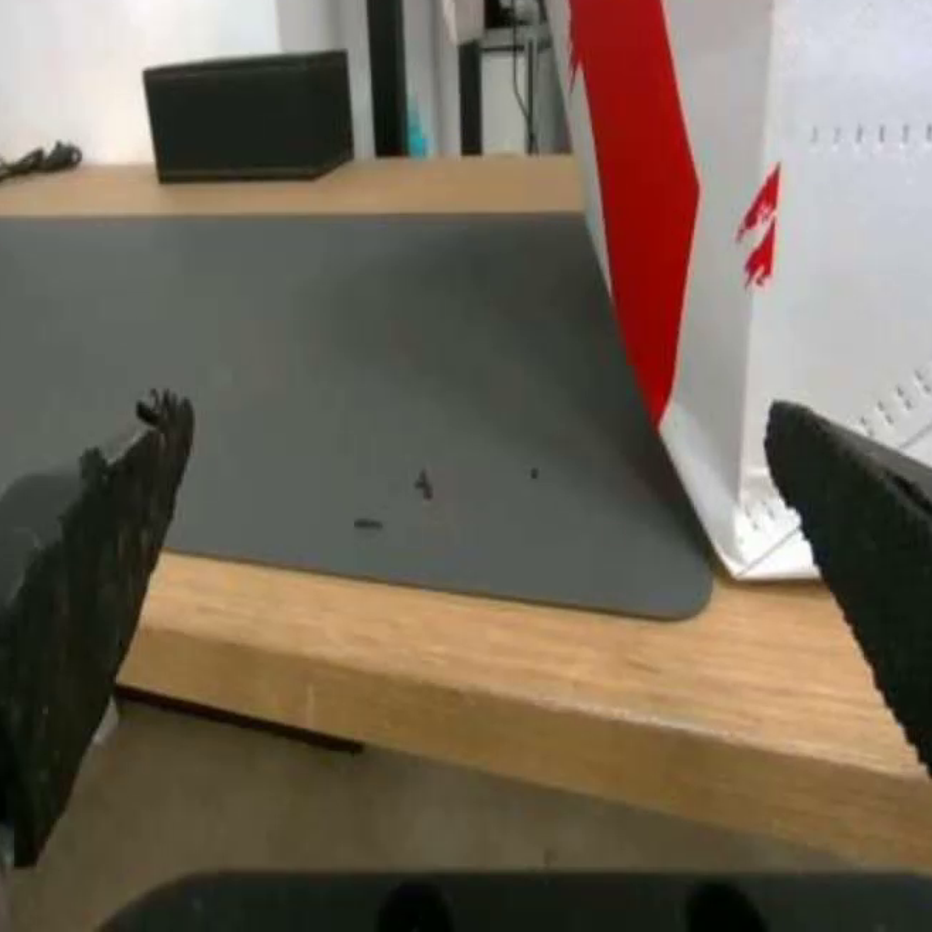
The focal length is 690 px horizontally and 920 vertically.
[request] Which lies at a shorter distance from the camera: the bag at column 834, row 112 or the small black box?
[reply] the bag
[request] What length does the small black box have?
[reply] approx. 227 millimetres
